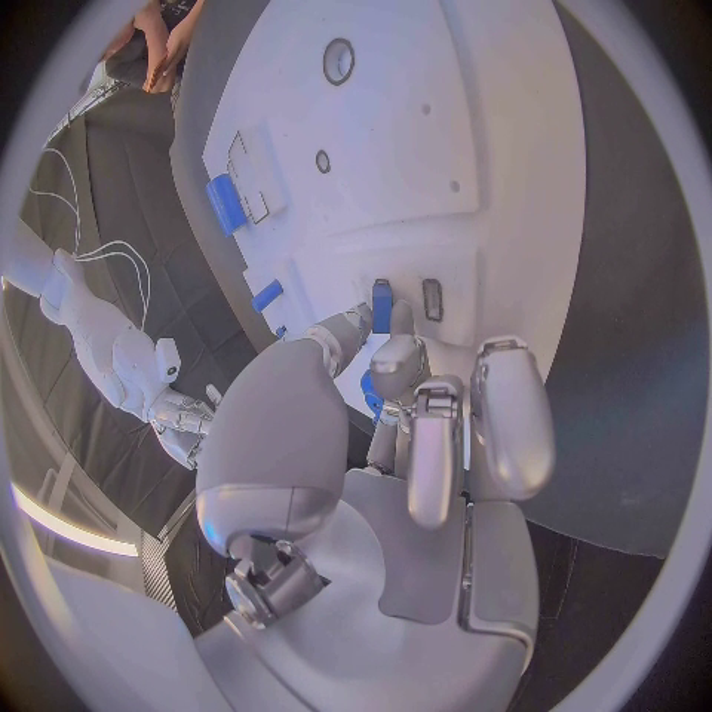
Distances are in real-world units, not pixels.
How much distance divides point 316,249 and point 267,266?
93 mm

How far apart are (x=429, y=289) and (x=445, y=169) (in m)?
0.055

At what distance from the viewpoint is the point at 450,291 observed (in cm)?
10.5

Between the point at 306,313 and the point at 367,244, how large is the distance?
0.121m

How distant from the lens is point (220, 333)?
3.118ft

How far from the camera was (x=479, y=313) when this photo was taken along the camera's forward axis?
106 millimetres

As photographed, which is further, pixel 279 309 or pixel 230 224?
pixel 279 309

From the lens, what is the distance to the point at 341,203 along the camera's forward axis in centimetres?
11.6

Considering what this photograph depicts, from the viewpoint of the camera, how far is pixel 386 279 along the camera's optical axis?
5.13 inches

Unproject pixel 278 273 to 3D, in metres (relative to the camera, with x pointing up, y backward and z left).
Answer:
(0.079, -0.211, 0.093)

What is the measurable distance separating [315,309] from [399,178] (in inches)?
6.16

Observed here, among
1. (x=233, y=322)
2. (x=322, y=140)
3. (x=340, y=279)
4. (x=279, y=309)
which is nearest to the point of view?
(x=322, y=140)

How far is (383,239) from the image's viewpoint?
0.396 feet

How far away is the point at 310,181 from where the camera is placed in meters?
0.121

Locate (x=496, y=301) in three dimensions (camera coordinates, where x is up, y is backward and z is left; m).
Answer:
(0.026, -0.096, -0.076)

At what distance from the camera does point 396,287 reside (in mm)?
128

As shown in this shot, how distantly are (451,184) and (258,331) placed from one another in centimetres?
52.0

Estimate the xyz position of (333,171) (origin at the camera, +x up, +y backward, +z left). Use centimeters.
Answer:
(9.5, -10.5, 1.7)

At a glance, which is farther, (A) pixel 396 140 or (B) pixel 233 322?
(B) pixel 233 322

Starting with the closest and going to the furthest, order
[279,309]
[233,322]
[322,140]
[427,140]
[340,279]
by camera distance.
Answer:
[427,140] < [322,140] < [340,279] < [279,309] < [233,322]

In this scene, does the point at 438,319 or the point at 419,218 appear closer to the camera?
the point at 419,218

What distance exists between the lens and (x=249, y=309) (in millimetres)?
443

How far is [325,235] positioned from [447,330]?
0.352 feet
